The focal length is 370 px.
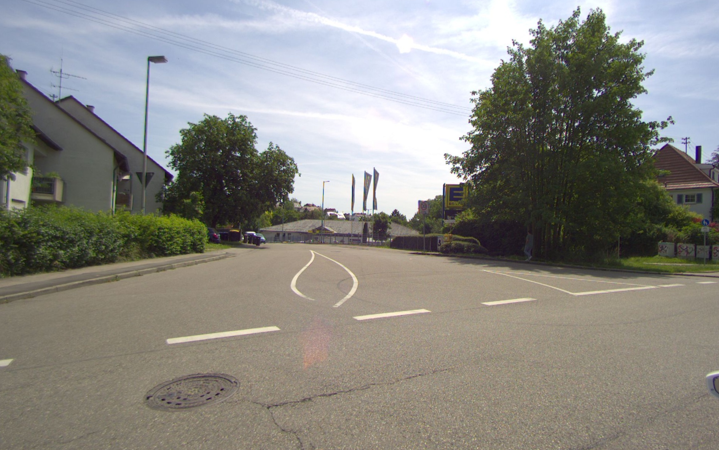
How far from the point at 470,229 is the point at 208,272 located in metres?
25.3

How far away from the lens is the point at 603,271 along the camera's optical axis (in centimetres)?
1502

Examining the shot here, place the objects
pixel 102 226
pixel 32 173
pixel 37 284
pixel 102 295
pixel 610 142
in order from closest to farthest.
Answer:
pixel 102 295
pixel 37 284
pixel 102 226
pixel 32 173
pixel 610 142

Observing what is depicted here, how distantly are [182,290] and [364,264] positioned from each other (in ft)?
25.7

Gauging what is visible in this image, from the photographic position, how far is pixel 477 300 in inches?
318

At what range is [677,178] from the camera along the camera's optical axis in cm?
4246

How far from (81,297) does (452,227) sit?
2965 cm

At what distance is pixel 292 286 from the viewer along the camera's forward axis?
30.2 ft

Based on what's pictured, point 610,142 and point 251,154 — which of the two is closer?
point 610,142

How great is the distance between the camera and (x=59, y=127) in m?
24.2

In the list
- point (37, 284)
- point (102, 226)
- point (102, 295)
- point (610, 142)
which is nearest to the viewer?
point (102, 295)

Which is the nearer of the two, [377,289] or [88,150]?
[377,289]

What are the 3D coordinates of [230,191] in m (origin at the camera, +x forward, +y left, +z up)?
(33.00, 11.36, 2.80)

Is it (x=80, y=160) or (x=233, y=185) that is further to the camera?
(x=233, y=185)

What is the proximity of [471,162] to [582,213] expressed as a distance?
768cm

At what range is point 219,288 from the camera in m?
8.82

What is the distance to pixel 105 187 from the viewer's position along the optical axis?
25.5 m

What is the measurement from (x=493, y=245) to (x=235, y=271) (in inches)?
981

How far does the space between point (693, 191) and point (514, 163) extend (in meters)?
29.9

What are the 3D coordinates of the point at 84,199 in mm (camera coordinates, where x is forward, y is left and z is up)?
(24911, 18242, 1620)

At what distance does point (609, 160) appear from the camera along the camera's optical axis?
19.6 meters

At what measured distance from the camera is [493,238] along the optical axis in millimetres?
31531

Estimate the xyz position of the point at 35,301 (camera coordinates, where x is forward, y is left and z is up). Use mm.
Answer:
(7306, 6303, -1438)
